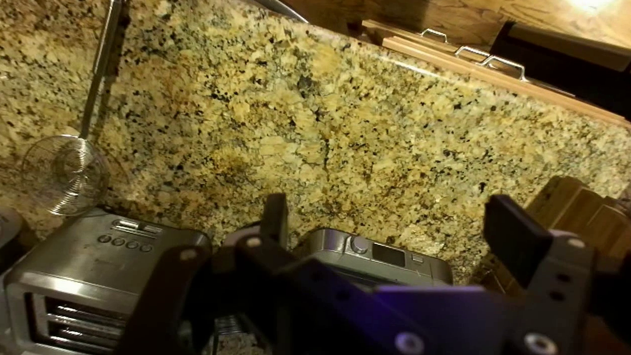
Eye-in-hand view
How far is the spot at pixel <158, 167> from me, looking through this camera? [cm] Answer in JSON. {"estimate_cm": 67.0}
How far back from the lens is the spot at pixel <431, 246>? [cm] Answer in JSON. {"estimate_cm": 71.8}
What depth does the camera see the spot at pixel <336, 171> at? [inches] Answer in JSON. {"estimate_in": 25.8}
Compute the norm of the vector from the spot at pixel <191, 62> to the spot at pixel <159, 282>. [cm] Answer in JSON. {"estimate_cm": 55.0}
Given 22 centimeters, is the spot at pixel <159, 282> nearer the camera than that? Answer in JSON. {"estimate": true}
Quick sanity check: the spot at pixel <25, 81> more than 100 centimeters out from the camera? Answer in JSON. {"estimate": false}
